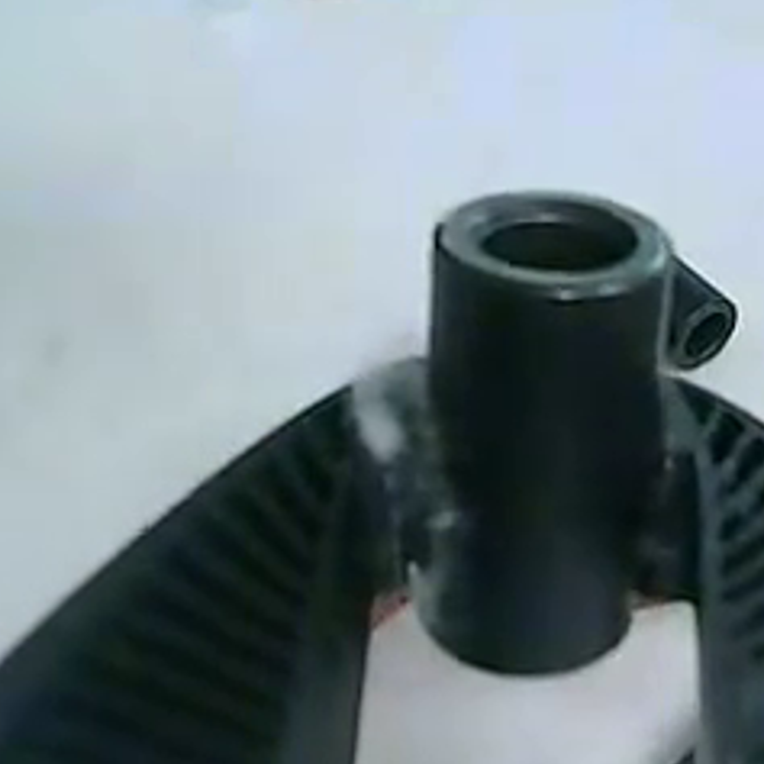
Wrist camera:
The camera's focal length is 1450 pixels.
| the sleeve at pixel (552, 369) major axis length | 0.040 m. |
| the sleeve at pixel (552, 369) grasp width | 0.019 m. |
